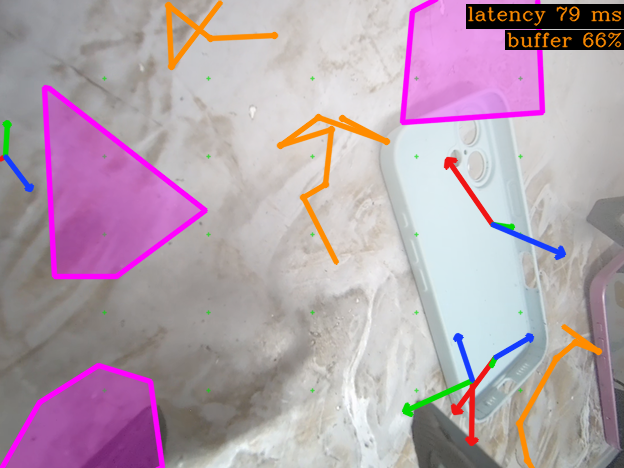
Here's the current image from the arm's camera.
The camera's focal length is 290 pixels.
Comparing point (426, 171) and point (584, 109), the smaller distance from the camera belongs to point (426, 171).
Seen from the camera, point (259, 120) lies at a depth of 11 centimetres.
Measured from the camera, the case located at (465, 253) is 16 centimetres away.
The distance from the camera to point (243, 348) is 11 centimetres.
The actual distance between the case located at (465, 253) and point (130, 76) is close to 16 centimetres.
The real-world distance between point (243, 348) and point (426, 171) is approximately 11 centimetres.
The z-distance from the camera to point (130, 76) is 9 centimetres.
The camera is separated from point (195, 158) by 10 centimetres.
